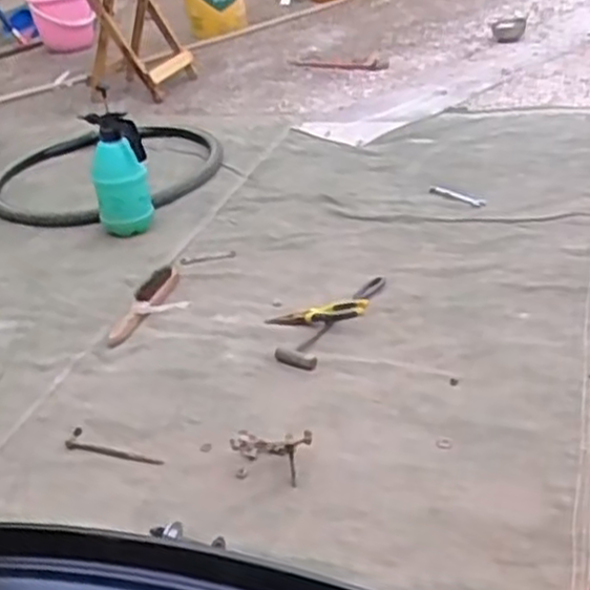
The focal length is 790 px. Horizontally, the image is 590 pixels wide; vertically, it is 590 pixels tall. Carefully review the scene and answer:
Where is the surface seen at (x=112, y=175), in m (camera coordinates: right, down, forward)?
(-0.419, -0.274, 1.831)

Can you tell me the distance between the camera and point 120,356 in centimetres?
140.8

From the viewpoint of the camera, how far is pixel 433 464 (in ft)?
3.52

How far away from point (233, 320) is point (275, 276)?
184 millimetres

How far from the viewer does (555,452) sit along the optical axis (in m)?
1.05

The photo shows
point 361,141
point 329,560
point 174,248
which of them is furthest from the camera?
point 361,141

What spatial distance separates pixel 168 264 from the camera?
67.62 inches

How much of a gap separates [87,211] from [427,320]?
903mm

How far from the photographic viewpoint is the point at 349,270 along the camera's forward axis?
157.5 cm

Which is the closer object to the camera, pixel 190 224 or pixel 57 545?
pixel 57 545

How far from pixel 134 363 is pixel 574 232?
88.6 cm

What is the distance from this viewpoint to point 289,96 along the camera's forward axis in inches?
106.13

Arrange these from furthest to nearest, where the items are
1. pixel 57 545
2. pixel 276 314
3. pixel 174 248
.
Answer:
pixel 174 248 > pixel 276 314 > pixel 57 545

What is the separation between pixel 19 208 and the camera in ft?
6.33

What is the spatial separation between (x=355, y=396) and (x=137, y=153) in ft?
2.85

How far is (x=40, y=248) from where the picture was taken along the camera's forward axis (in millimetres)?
1826

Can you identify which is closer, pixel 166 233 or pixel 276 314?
pixel 276 314

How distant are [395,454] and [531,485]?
0.19m

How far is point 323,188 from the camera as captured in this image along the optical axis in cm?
192.9

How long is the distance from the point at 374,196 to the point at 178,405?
31.97 inches

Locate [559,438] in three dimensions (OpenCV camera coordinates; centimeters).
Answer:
(36.7, 19.9, 107.7)

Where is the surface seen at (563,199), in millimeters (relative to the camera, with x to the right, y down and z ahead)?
(577, -204, 1679)

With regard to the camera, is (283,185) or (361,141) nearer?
(283,185)
